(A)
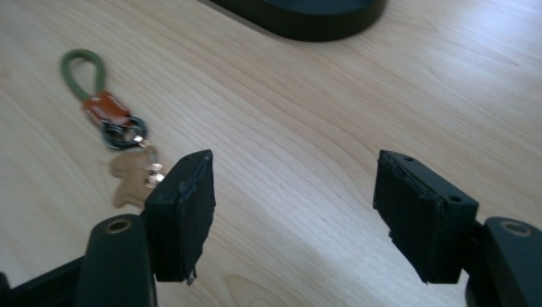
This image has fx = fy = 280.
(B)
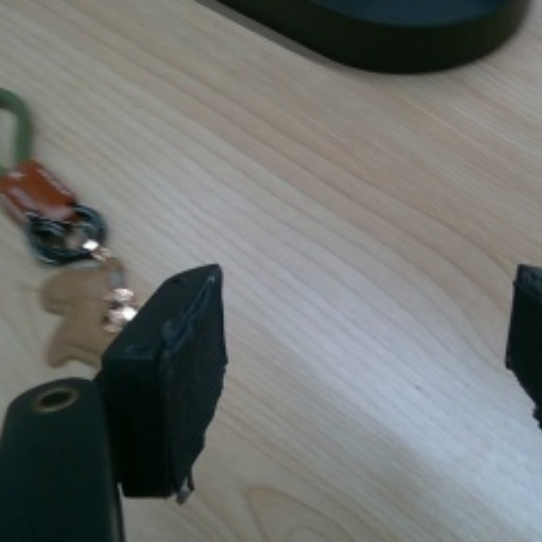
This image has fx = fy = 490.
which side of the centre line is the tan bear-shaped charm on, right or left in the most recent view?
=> Left
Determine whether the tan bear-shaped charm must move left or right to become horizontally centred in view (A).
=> Right
